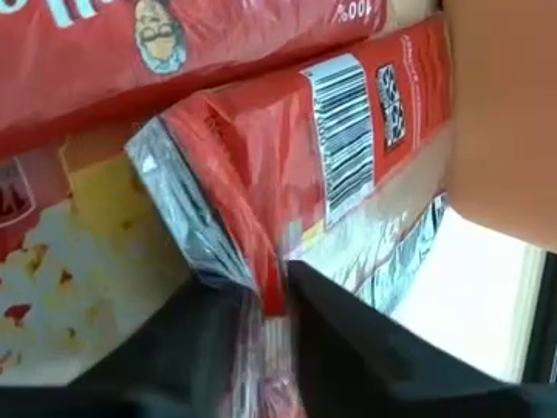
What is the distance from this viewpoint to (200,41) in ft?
0.30

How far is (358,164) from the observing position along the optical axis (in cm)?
13.2

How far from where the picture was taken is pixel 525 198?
8.66 inches

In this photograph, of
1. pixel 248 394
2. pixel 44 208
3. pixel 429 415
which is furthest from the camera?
pixel 248 394

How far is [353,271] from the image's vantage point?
0.14 m

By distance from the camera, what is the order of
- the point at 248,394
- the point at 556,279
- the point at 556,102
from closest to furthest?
the point at 248,394 < the point at 556,102 < the point at 556,279

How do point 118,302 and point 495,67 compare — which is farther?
point 495,67

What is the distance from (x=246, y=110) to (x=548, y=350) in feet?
1.46

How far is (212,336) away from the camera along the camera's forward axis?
7.2cm

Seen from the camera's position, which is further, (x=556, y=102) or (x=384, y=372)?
(x=556, y=102)

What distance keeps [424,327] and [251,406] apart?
0.18 m

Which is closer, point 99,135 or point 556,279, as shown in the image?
point 99,135

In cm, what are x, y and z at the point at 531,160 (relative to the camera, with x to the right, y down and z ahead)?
(9.8, -1.9, 21.0)

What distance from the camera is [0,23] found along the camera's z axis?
6.5 centimetres

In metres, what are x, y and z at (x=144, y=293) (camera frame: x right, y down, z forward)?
(-0.026, 0.017, 0.096)

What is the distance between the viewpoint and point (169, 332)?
0.230 feet

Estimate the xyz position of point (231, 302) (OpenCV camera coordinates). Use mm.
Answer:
(-9, 16, 88)

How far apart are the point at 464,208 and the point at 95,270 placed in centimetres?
19.4

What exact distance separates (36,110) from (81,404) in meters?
0.05

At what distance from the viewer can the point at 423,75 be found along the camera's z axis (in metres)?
0.17

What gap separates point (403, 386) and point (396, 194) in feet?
0.35

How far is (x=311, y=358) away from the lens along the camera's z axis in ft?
0.28

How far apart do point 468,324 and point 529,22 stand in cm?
18.7
